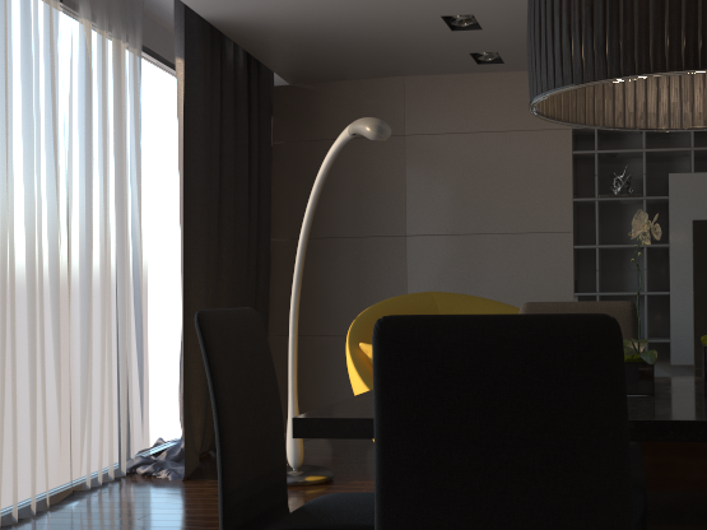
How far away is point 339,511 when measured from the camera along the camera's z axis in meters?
2.62

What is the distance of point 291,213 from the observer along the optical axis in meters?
8.16

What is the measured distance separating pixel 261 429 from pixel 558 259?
16.6 feet

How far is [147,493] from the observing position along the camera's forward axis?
18.9 ft

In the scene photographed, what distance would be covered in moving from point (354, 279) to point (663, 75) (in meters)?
5.87

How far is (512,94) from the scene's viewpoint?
7.61 meters

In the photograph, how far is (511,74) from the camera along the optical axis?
25.0ft

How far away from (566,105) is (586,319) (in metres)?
1.04

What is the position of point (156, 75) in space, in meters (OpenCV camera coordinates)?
(-1.22, -1.18, 7.23)

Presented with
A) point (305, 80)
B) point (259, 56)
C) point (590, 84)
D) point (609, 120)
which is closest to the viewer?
point (590, 84)

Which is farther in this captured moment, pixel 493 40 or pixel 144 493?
pixel 493 40

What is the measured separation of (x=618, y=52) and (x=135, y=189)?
15.5 feet

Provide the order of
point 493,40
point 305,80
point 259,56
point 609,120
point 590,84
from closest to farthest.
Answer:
point 590,84 < point 609,120 < point 493,40 < point 259,56 < point 305,80

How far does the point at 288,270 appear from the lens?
26.8 feet

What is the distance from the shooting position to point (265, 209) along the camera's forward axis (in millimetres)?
7870

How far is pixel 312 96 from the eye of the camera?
319 inches

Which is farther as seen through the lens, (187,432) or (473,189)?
(473,189)

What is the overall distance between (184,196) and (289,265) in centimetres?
184

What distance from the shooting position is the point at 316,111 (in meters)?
8.09

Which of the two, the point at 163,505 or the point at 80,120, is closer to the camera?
the point at 163,505

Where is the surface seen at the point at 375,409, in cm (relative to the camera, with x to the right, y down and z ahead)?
(3, 22, 171)

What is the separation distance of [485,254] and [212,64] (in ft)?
7.22

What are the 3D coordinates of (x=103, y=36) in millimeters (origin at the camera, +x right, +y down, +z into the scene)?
(-1296, -1199, 6122)
